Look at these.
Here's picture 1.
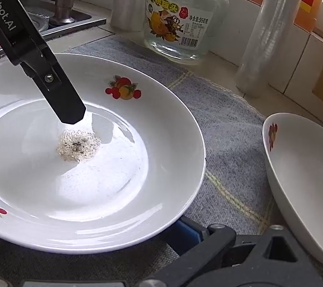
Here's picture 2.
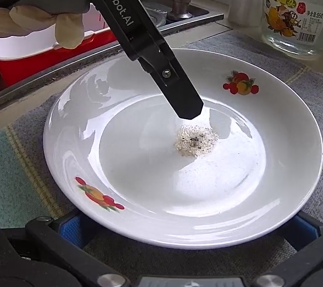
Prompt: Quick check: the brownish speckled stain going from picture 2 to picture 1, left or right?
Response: left

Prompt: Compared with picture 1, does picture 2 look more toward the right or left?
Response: left

